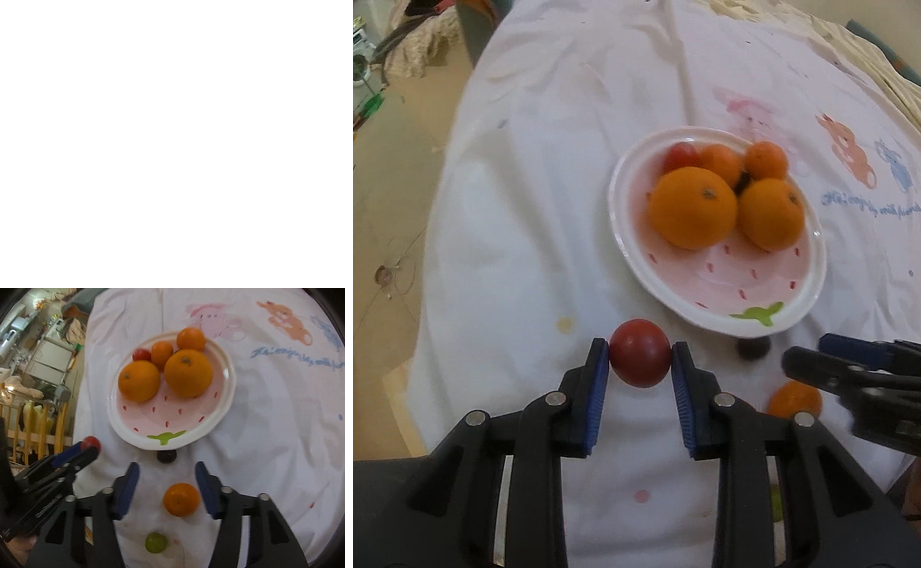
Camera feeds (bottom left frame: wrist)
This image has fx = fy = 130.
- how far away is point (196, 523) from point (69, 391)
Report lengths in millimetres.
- Just about 1931 millimetres.
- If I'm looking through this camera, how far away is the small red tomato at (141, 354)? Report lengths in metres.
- The small red tomato at (141, 354) sits about 0.182 metres away.
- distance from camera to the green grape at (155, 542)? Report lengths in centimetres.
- Around 12.9 centimetres.
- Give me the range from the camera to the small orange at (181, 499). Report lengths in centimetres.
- The small orange at (181, 499) sits about 13.2 centimetres away.
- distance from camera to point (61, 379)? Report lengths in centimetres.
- Its depth is about 161.2 centimetres.
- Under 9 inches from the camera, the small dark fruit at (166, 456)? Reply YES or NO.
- YES
